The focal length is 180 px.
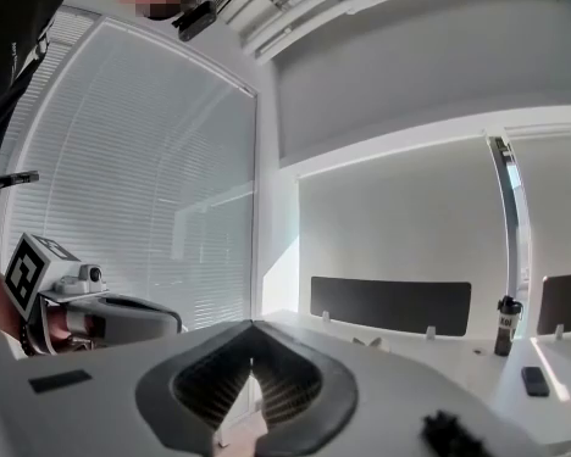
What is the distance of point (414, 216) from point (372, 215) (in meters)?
0.242

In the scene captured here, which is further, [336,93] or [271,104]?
[271,104]

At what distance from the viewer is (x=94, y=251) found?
0.471 metres

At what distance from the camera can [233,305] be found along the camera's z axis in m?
0.958

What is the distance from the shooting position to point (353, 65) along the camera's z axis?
1149 millimetres

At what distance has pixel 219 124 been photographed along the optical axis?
98.2 cm

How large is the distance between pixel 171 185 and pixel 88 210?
1.241ft

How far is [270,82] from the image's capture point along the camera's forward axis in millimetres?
1470

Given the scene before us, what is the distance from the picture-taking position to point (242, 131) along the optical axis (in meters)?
1.130

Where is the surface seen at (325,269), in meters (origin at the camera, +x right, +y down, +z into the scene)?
(0.273, 0.281, 1.252)

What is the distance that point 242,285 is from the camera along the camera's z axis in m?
1.017

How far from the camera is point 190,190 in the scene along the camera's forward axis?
32.24 inches

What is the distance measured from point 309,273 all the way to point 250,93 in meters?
1.465

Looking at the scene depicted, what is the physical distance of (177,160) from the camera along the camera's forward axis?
2.531 ft

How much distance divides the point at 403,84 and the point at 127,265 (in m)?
1.800

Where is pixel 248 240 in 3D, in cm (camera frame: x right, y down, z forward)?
(-22.1, 7.4, 108.5)

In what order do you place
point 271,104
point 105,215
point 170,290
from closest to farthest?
point 105,215 < point 170,290 < point 271,104

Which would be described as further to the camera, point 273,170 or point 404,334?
point 273,170

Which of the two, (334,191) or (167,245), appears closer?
(167,245)

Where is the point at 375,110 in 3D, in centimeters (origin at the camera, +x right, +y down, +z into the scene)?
(60.0, -74.7, 103.6)

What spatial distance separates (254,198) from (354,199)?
65.5 cm

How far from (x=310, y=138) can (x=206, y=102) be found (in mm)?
768

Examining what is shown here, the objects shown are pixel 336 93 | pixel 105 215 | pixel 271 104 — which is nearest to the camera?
pixel 105 215
